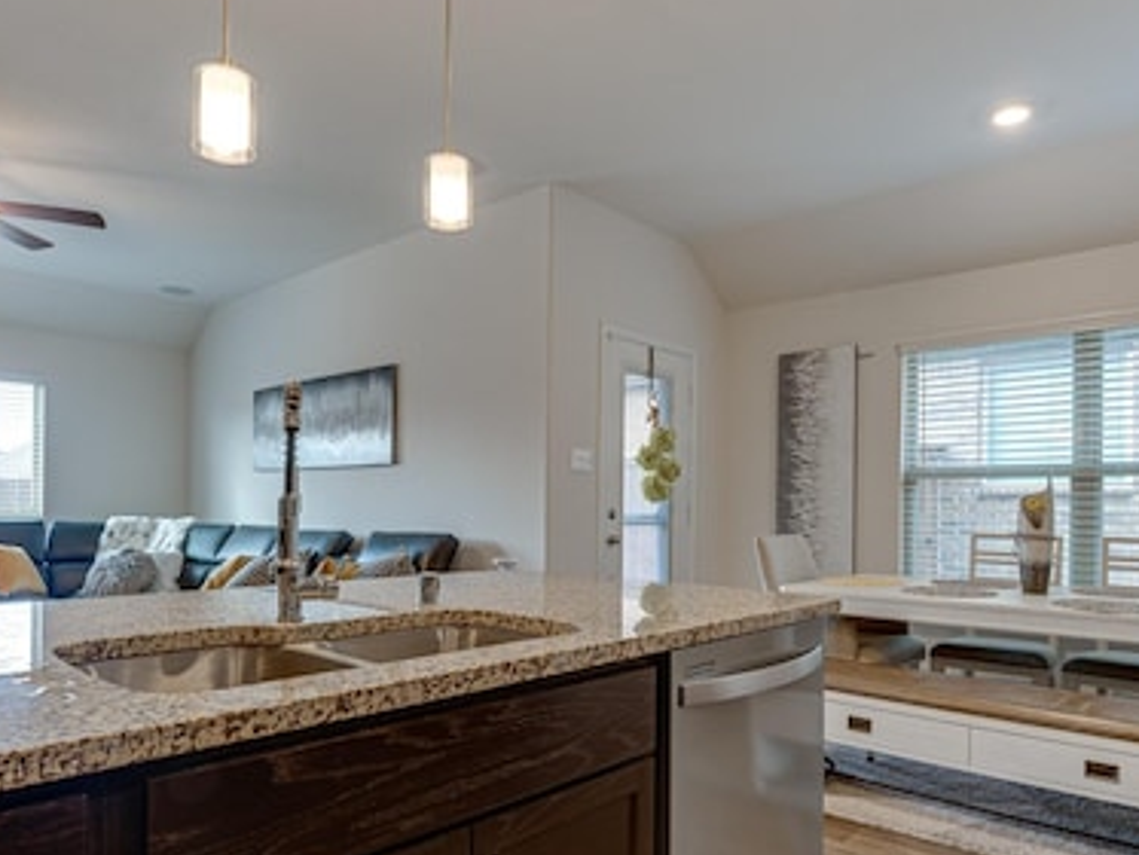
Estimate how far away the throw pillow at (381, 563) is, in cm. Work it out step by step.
Edge pixels: (351, 564), (418, 562)
Real size ≈ 36.7 cm
Apparent size = √((418 − 351)² + (564 − 562)²) = 67 px
Focal length ≈ 790 px
Distance from the camera = focal length × real size / apparent size = 790 × 36.7 / 67 = 432.7 cm
